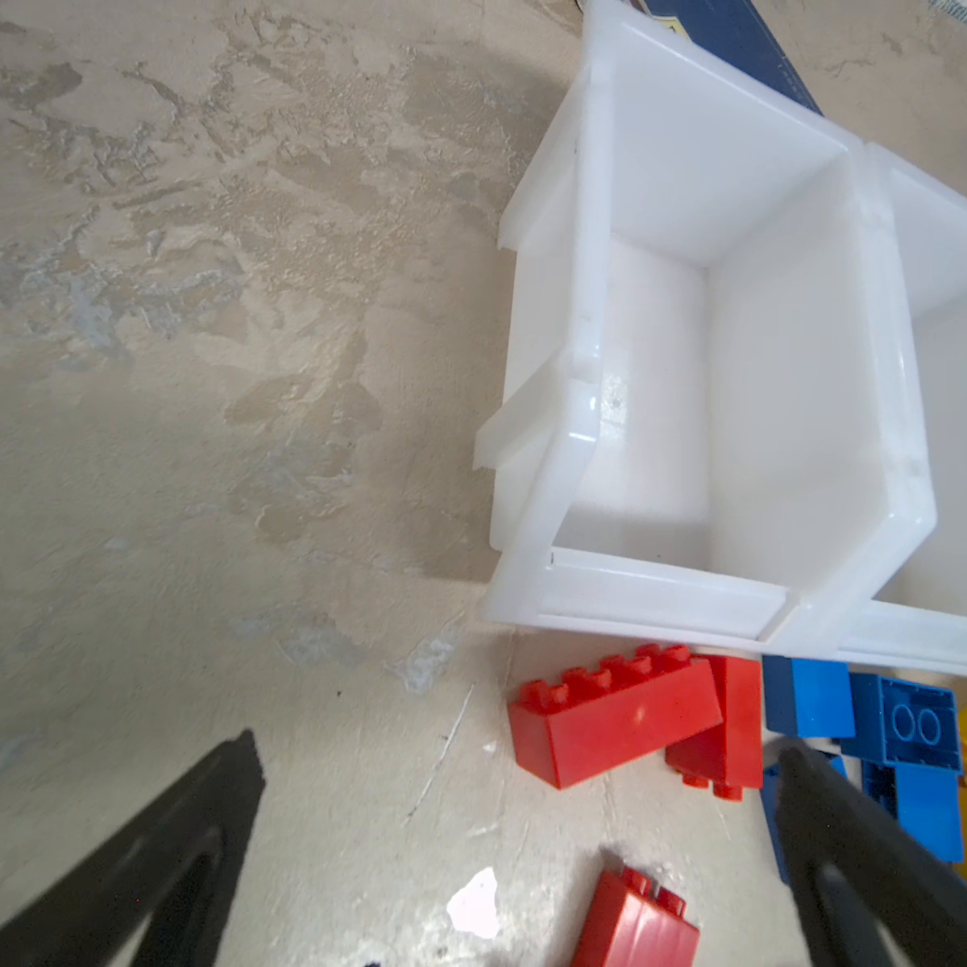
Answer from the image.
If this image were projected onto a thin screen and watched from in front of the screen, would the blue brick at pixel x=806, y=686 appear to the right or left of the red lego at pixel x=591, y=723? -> right
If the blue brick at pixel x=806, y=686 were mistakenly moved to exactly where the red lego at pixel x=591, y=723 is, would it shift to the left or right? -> left
